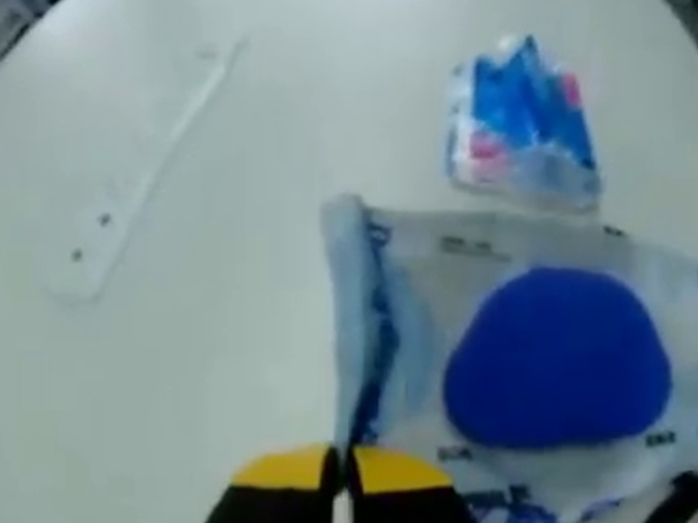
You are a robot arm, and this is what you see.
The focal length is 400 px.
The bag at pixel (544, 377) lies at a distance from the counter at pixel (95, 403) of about 9.6 in.
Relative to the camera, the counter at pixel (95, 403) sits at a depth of 7.8 in.
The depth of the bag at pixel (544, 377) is 5.5 in.
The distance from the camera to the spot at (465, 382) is 5.4 in.
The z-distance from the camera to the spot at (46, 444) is 7.3 in.
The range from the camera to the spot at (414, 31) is 13.3 in.
